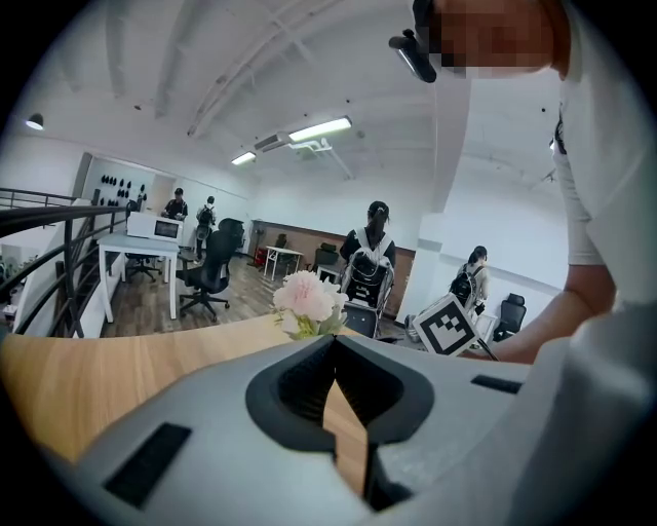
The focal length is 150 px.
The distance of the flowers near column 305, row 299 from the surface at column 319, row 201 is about 3.81 metres.
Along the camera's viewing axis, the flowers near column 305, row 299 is 0.22 metres out.
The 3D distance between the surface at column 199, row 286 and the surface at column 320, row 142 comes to 2.76 metres.
